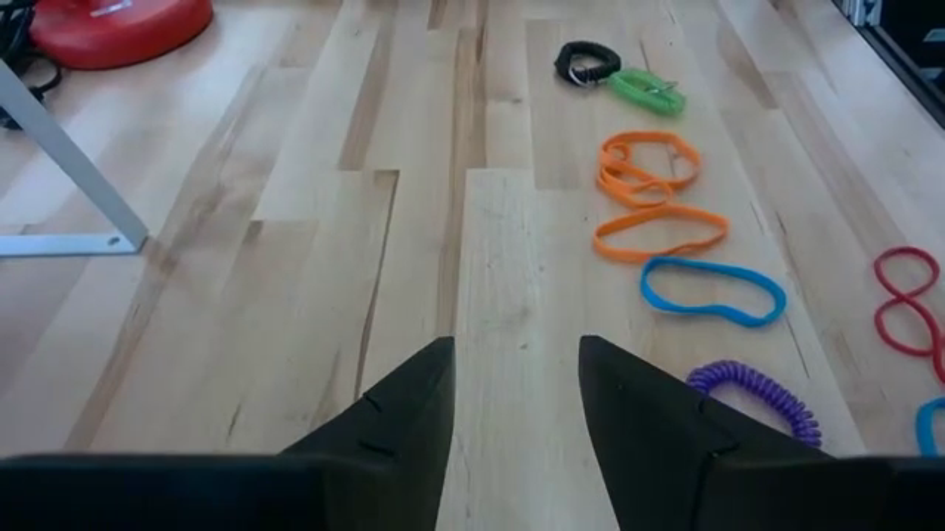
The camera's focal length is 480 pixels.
Q1. How far must the fingertips go to be at the ribbed purple coil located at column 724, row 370?
A: 14.9 cm
B: 27.1 cm
A1. A

